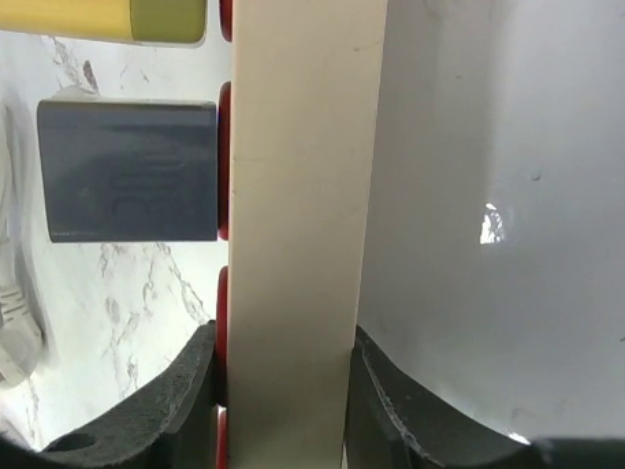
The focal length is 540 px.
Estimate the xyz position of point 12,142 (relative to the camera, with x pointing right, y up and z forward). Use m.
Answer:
(-0.165, 0.051, 0.291)

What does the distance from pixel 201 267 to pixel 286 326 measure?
3.71 inches

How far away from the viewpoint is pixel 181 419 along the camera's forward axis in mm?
83

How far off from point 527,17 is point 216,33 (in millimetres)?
98

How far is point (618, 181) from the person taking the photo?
109mm

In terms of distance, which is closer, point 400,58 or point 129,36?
point 129,36

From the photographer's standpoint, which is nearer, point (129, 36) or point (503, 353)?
point (129, 36)

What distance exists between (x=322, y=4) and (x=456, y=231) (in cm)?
6.3

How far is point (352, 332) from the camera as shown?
0.382 ft

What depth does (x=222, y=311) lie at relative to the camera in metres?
0.117

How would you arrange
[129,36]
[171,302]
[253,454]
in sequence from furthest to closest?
[171,302]
[253,454]
[129,36]

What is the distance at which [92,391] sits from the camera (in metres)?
0.284

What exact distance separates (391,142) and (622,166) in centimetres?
5.3

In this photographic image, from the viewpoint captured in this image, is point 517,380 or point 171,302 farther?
point 171,302

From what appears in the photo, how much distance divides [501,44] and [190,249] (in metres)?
0.130

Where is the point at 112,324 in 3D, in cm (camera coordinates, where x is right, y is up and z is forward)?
(-9.7, -4.4, 25.4)

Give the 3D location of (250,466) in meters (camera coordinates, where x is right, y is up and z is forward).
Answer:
(-0.015, -0.055, 0.123)

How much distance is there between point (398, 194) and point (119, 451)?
0.097m

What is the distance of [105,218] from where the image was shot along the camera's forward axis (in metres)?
0.114

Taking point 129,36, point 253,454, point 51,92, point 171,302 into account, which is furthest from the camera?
point 51,92

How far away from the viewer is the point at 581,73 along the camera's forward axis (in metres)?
0.110

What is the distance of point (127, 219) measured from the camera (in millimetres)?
114

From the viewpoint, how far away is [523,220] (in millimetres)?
122
